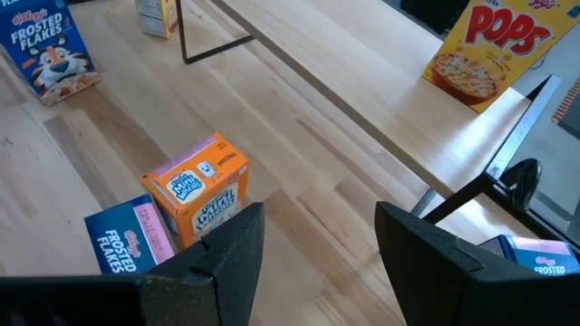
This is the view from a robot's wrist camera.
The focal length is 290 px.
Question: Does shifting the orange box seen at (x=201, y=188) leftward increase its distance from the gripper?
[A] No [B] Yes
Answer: B

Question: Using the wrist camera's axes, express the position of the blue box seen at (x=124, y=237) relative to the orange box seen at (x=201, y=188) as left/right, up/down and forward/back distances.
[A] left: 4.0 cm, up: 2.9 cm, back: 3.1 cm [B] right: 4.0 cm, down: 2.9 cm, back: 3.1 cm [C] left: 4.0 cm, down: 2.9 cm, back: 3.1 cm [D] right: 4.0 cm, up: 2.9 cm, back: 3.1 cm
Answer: C

